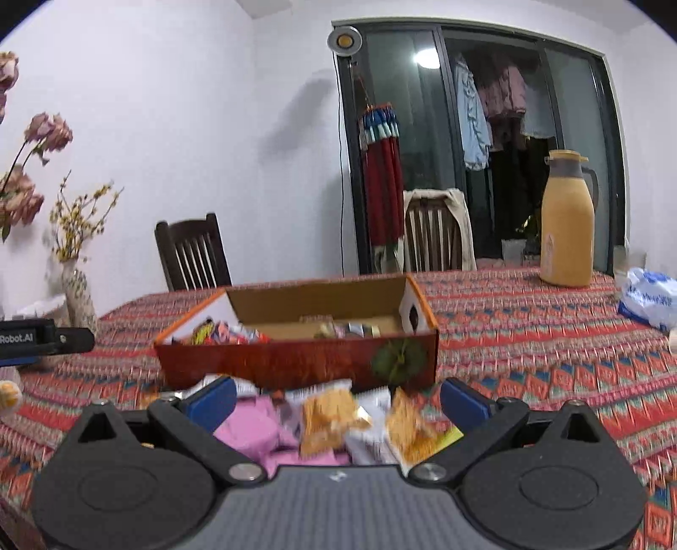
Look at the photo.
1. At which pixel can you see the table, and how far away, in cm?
529,339, 38.7 cm
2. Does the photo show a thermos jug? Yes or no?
Yes.
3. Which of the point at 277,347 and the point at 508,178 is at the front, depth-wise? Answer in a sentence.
The point at 277,347 is closest.
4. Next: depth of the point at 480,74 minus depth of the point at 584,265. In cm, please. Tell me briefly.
160.8 cm farther.
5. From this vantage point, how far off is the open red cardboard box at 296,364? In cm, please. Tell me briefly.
Maybe 31.6 cm.
